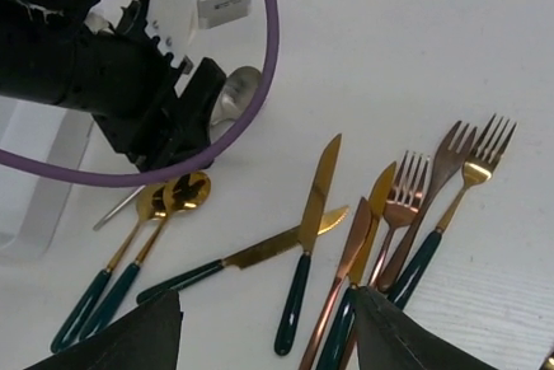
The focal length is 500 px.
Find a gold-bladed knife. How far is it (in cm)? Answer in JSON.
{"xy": [309, 229], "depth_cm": 42.2}
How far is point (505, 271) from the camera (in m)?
0.380
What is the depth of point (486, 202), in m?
0.400
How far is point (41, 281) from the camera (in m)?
0.463
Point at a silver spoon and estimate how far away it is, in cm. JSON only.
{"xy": [240, 84], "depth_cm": 45.8}
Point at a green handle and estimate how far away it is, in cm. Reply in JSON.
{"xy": [286, 332], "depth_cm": 39.3}
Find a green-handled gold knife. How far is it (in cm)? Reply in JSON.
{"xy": [283, 242], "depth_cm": 42.3}
